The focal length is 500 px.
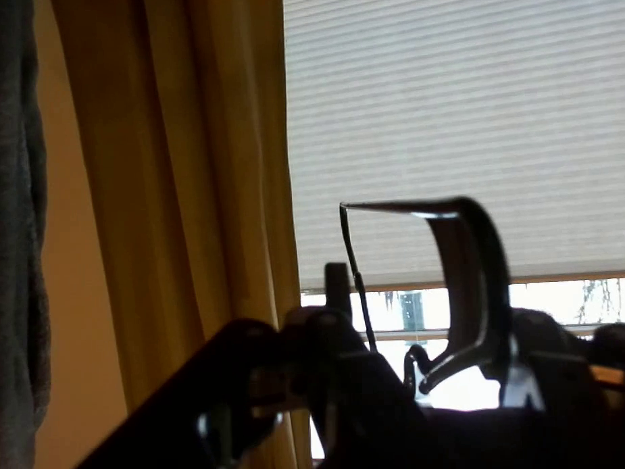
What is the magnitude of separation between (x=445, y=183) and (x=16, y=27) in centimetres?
106.0

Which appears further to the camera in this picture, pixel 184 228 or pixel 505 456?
pixel 184 228

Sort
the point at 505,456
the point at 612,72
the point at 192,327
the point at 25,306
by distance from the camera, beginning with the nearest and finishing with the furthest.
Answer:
1. the point at 505,456
2. the point at 25,306
3. the point at 612,72
4. the point at 192,327

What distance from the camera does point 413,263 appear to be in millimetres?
1202

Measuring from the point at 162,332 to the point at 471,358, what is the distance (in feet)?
3.90

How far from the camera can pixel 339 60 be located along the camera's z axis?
3.817 ft

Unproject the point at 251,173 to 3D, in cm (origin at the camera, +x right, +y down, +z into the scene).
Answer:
(-13.9, -13.9, 112.4)

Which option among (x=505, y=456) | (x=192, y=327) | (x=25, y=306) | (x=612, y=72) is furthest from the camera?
(x=192, y=327)

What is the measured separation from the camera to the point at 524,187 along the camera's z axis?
1.10 meters

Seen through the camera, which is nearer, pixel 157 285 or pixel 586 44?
pixel 586 44

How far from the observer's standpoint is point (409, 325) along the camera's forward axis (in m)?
1.30

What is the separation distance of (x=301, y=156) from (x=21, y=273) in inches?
41.52

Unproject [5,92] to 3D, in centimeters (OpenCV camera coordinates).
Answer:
(-10.0, -4.6, 16.1)

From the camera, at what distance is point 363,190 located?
3.911ft

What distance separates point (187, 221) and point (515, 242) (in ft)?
2.49

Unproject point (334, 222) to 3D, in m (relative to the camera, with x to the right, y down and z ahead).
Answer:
(0.054, -0.029, 1.224)

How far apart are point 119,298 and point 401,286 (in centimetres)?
71.8

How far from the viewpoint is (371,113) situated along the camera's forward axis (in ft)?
3.81

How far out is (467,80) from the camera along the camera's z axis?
1.10 meters

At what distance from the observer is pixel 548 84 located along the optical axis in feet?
3.49

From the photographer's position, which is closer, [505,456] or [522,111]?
[505,456]

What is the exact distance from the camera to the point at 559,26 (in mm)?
1046

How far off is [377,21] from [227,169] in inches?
18.93
